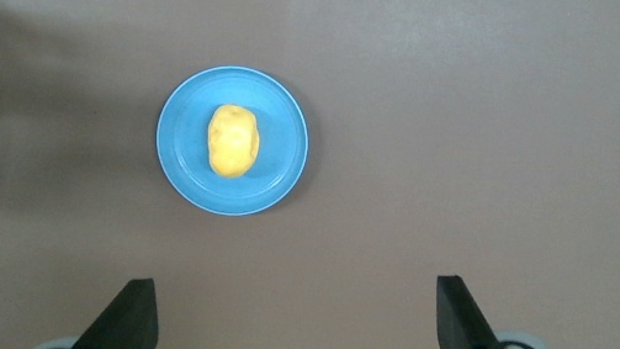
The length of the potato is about 92 mm.
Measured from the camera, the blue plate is 642 mm away.
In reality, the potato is 64 mm wide.
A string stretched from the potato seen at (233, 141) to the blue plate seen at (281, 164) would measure 82 mm.
